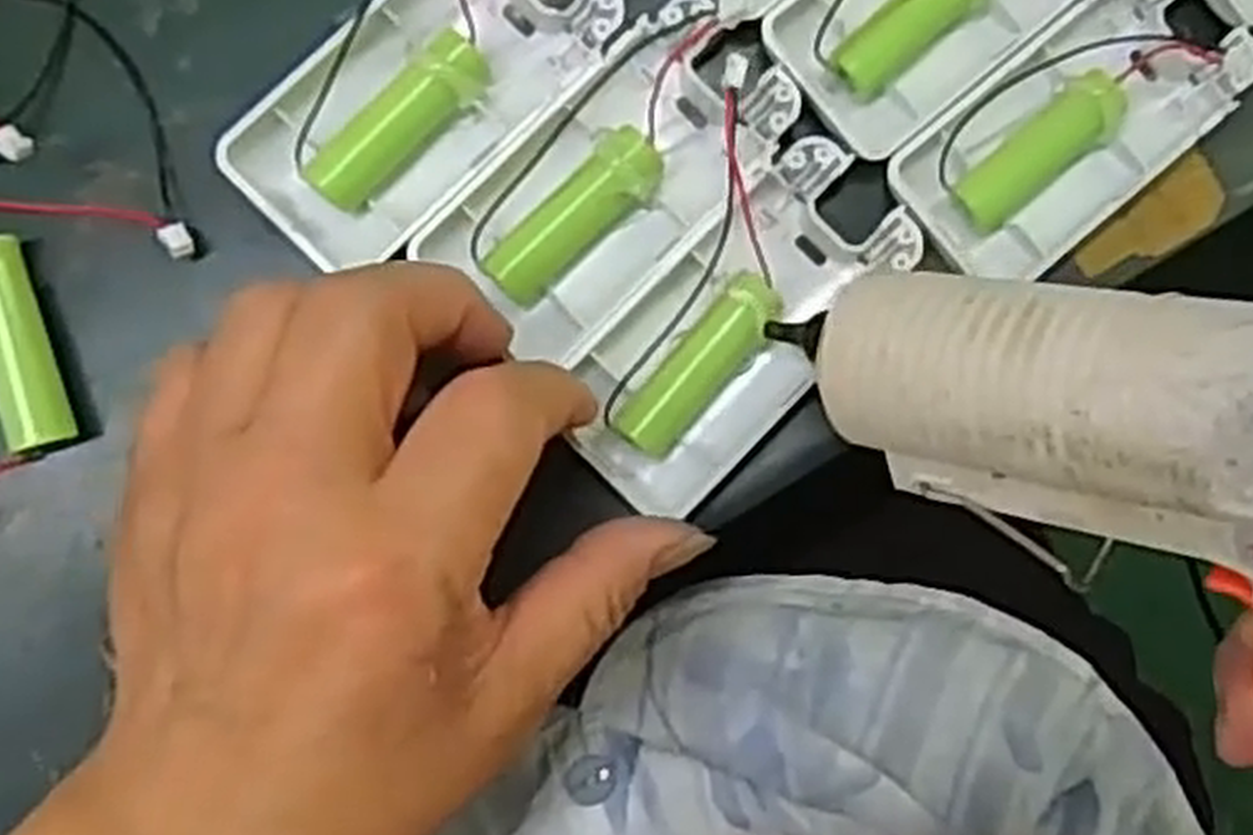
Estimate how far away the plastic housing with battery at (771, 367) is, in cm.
31.4
